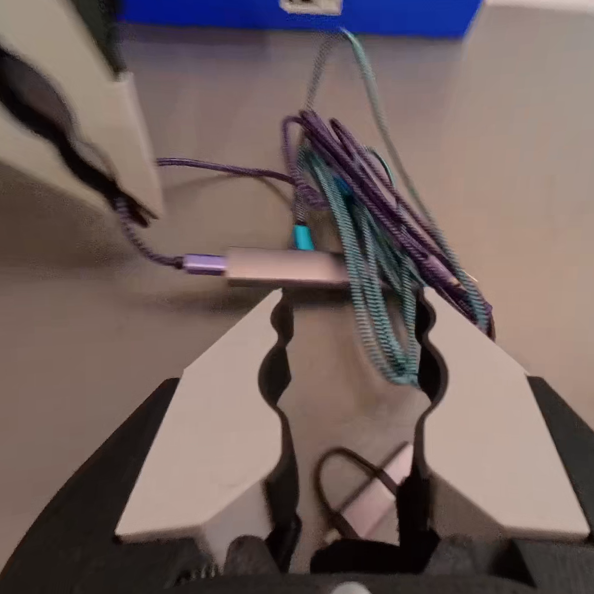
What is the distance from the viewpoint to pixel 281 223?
0.801ft

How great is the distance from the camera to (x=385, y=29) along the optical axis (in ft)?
1.06

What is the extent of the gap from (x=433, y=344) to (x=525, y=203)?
0.703 ft

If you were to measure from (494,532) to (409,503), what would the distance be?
132 millimetres

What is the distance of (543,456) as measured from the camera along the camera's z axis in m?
0.07

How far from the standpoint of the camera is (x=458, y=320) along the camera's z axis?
107 millimetres

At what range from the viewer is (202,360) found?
0.10m

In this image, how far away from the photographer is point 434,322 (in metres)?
0.11

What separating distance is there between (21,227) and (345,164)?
0.17 m

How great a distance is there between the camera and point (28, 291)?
0.22 meters

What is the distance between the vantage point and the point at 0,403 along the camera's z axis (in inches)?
7.66

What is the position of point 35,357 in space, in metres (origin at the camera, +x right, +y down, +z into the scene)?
(-0.116, 0.030, 0.204)

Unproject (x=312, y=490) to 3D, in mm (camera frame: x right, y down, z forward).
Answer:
(9, 89, 177)

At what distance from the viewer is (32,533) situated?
65mm

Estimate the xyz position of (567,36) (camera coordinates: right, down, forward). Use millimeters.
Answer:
(245, -230, 345)
